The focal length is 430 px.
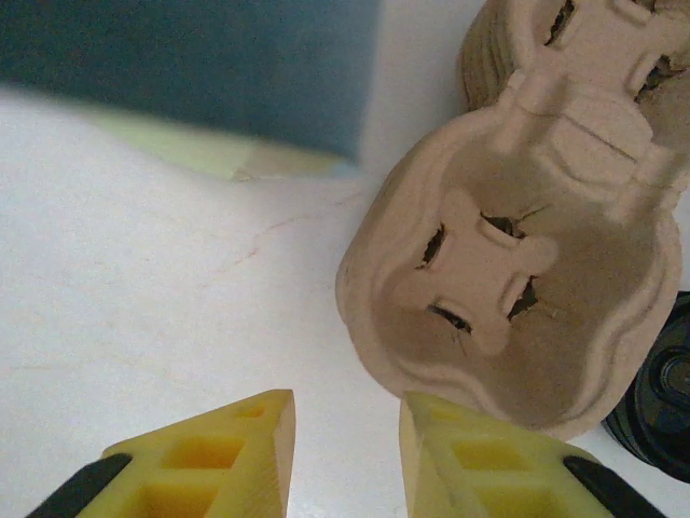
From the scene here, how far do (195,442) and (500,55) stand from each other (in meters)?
0.15

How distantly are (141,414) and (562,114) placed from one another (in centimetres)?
23.6

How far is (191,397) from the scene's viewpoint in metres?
0.22

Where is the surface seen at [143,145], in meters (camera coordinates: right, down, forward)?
(-0.104, -0.060, 0.220)

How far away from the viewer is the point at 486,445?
2.81 inches

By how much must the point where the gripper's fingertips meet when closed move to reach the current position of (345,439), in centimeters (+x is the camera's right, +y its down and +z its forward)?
(0.0, 6.3, 13.3)

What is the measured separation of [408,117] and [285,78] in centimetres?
6.9

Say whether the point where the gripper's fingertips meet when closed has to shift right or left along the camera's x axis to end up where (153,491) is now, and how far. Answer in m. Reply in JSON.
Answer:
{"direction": "left", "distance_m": 0.028}

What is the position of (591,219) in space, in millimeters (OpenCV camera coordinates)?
(89, -14, 151)

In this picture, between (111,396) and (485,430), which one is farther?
(111,396)

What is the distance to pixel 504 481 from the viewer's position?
5.9 cm

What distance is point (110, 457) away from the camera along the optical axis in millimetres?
64

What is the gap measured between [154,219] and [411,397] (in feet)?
0.60

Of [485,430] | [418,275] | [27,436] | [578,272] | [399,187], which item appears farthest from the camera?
[27,436]

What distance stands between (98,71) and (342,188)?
14.1cm

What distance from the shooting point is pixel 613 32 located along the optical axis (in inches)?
5.68

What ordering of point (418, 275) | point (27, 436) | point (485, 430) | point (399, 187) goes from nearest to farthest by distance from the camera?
point (485, 430) → point (399, 187) → point (418, 275) → point (27, 436)

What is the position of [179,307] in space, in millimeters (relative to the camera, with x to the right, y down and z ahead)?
(-86, 25, 222)

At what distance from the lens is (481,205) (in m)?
0.18

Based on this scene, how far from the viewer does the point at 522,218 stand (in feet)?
0.57

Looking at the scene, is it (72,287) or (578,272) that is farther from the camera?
(72,287)

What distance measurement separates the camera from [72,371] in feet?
0.72

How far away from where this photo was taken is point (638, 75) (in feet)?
0.49

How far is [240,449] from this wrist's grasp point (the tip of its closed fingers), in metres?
0.03

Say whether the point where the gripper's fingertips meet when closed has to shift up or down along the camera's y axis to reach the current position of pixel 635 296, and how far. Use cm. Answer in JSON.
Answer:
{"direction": "up", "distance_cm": 2.0}

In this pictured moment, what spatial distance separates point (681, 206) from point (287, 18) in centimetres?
24.3
